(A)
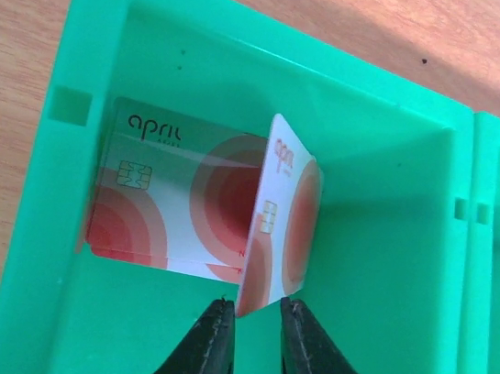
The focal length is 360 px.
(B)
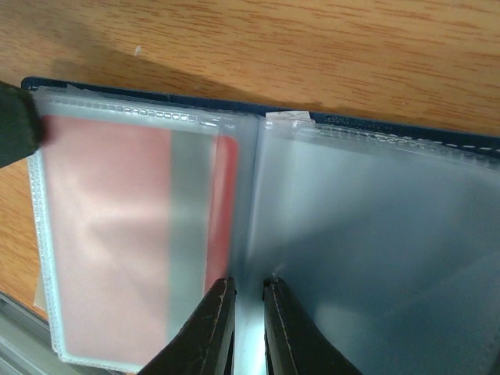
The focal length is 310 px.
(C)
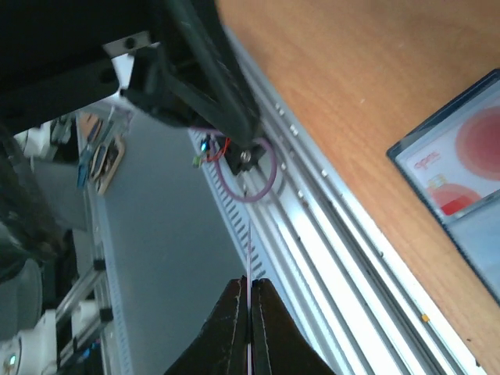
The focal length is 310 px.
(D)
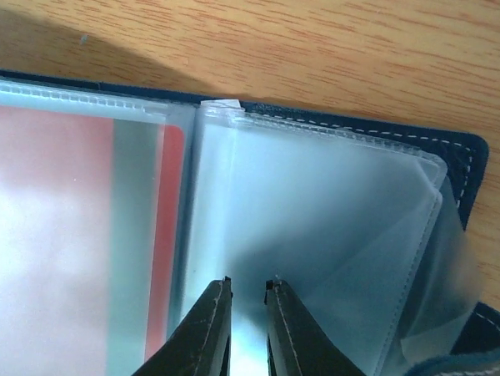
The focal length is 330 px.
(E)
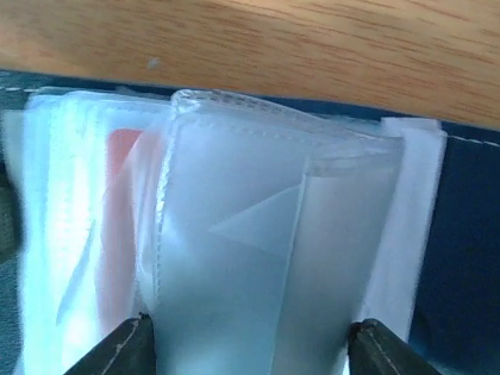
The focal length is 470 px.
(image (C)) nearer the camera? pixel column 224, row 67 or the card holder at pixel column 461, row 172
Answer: Pixel column 224, row 67
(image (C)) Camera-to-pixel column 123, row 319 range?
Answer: Roughly 59.6 cm
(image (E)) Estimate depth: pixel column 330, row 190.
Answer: Roughly 8.4 cm
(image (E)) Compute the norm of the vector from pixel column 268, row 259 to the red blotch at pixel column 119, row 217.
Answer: Roughly 3.3 cm
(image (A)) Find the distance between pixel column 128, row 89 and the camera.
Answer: Roughly 12.0 cm
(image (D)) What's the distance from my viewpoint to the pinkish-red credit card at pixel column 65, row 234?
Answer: Roughly 9.3 cm
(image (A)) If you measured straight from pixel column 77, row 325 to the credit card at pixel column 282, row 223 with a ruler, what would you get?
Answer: Roughly 8.6 cm
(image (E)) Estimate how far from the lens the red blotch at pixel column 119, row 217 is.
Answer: Roughly 9.7 cm
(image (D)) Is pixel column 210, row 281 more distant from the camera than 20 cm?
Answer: No
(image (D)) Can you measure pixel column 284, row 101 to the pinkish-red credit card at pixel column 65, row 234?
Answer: Roughly 7.2 cm
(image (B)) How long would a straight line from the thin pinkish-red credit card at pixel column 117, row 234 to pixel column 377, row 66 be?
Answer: Roughly 8.4 cm
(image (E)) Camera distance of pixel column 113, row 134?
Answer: Roughly 9.5 cm
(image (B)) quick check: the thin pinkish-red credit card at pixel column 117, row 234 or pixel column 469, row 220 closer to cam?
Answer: Pixel column 469, row 220
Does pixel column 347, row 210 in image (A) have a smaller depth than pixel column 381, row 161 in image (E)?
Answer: No
